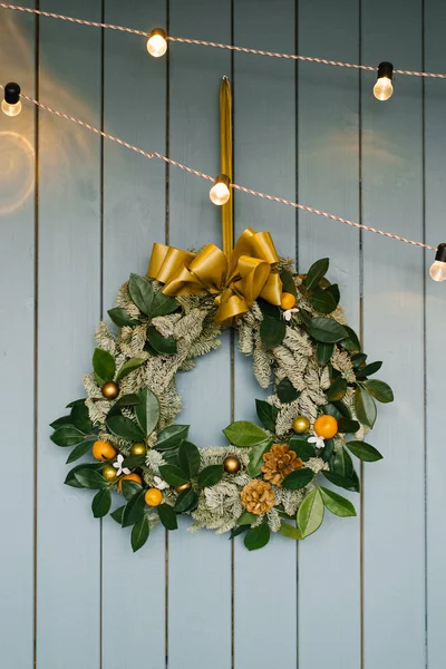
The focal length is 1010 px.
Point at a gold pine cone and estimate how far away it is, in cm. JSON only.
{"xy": [280, 463], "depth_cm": 150.4}
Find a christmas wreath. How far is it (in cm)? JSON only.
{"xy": [252, 453], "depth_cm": 152.5}
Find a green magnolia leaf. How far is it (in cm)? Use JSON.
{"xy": [310, 513], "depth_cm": 151.8}
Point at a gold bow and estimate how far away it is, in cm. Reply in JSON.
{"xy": [222, 273], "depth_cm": 151.3}
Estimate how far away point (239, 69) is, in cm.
162.6
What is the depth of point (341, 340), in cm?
153.9
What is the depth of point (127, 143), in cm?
162.1
